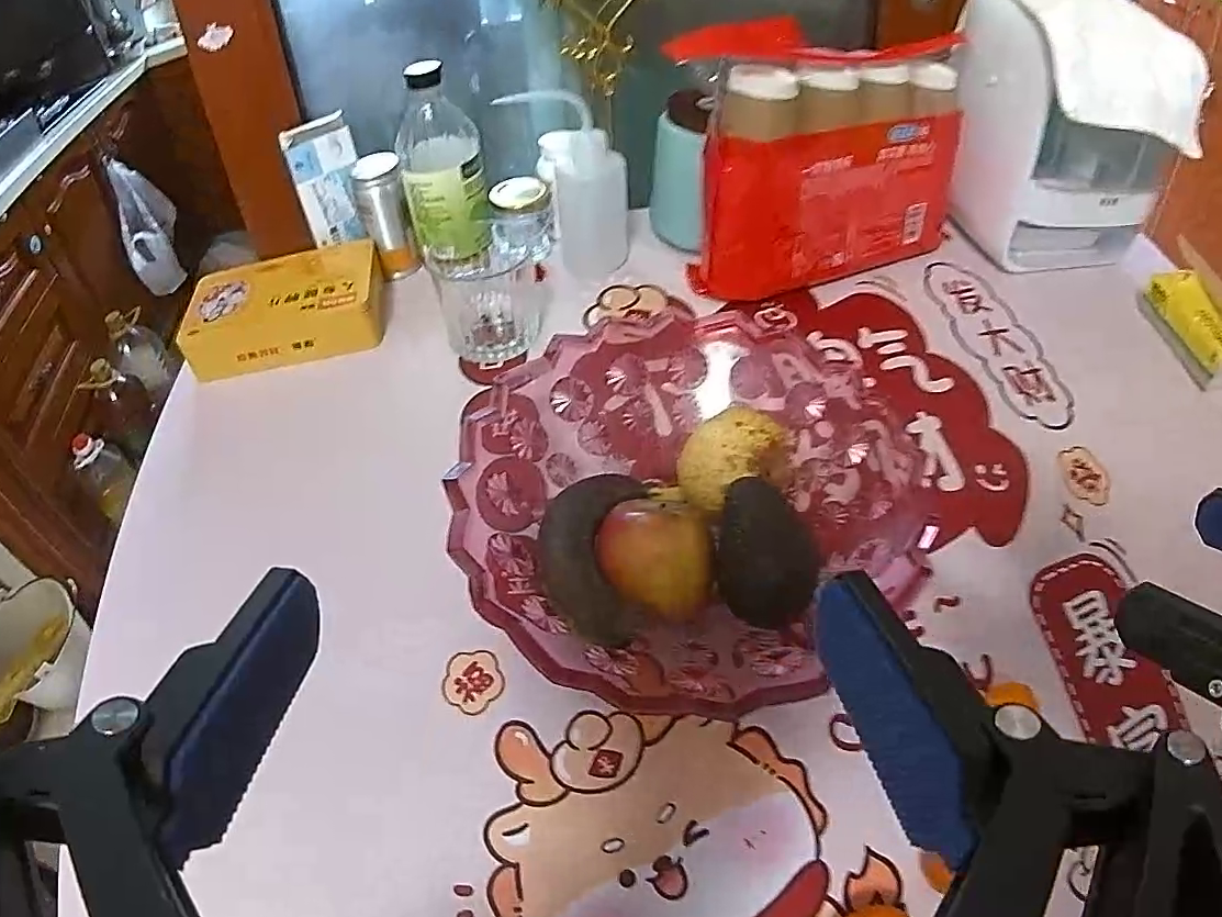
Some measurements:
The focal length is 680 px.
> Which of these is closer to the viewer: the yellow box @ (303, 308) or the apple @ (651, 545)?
the apple
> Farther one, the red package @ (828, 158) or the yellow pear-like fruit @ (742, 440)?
the red package
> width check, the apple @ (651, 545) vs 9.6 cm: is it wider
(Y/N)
N
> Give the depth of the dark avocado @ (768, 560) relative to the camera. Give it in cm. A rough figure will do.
~32 cm
